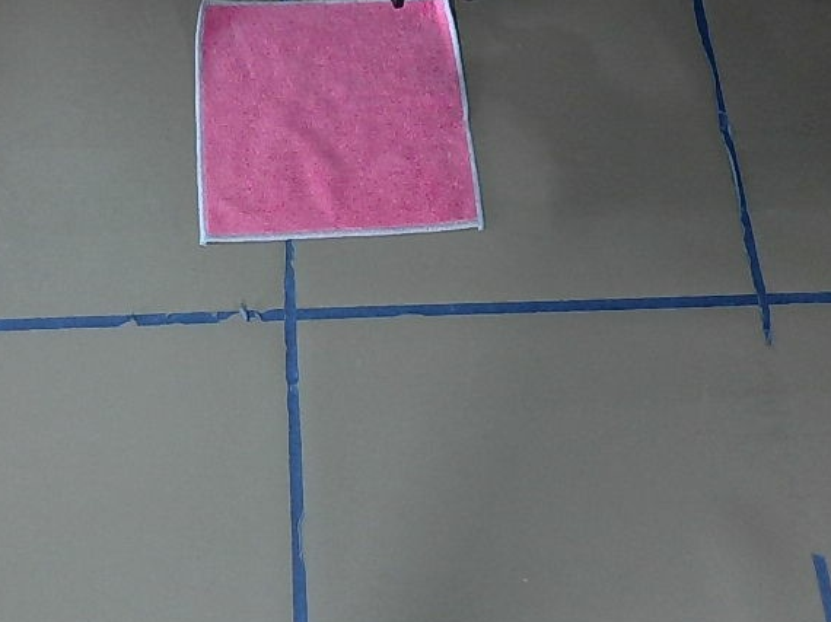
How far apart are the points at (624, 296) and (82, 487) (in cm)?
46.6
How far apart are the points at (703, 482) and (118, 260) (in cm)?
50.7
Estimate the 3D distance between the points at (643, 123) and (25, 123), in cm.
55.9
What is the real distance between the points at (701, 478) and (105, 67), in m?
0.62
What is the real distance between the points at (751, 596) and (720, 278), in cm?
25.5
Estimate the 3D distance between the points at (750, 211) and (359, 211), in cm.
34.7
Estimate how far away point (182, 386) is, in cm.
80.9
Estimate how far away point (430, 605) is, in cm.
75.0
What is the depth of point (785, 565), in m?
0.77
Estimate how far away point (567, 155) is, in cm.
91.0
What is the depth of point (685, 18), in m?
0.97
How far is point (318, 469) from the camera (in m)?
0.78
